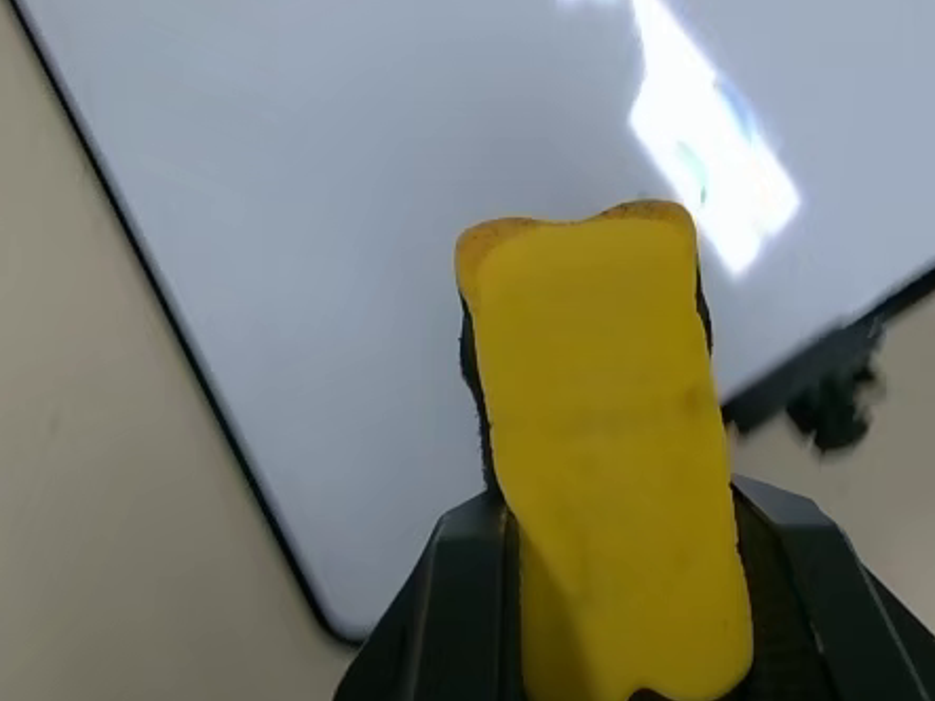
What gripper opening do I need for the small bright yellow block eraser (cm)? 2.4 cm
